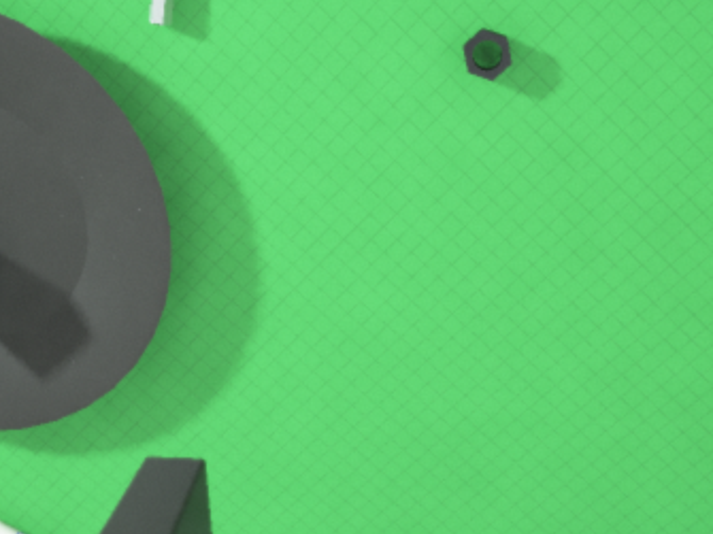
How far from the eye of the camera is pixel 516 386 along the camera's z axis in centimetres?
42.3

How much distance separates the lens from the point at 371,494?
17.95 inches

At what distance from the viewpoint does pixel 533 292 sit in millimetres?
404

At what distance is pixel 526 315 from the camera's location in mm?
409

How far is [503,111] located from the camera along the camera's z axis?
376 mm

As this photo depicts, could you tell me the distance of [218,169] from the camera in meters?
0.402

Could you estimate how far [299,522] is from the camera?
46.8 cm
